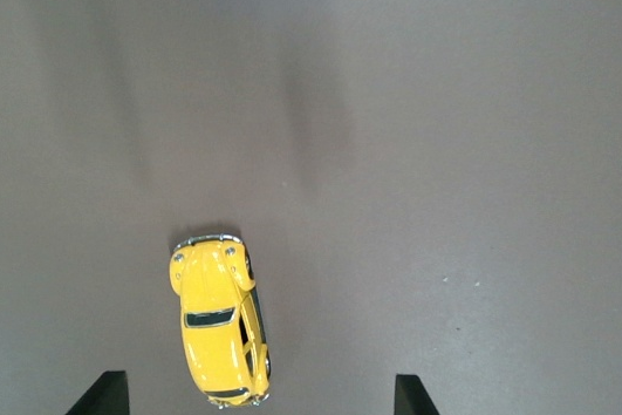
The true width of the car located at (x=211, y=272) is 4.9 cm.
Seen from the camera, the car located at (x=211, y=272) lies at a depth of 25.8 cm.
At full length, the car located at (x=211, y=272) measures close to 10.8 cm.
